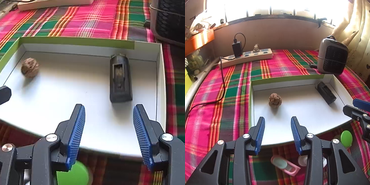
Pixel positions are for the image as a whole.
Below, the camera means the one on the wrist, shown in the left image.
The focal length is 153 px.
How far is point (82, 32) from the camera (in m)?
0.283
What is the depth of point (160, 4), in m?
0.206
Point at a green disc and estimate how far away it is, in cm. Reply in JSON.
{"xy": [73, 178], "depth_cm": 10.3}
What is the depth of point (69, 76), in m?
0.214
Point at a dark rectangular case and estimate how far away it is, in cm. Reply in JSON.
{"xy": [120, 80], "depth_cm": 17.9}
